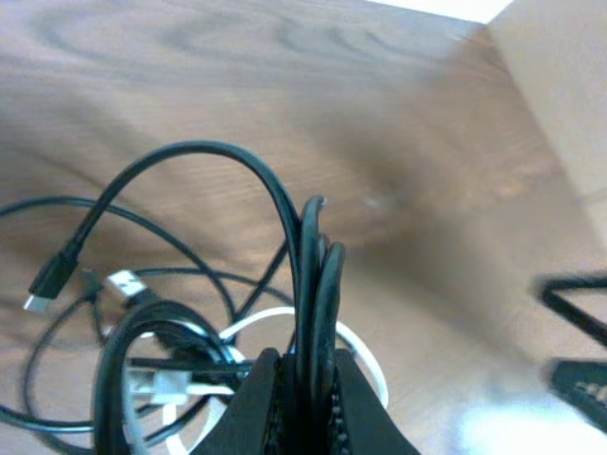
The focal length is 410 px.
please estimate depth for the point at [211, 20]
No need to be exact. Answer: Approx. 42 cm
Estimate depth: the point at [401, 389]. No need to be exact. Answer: Approx. 38 cm
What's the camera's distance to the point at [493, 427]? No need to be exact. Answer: Approx. 43 cm
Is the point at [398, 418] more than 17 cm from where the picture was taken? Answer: Yes
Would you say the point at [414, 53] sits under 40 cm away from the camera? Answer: No
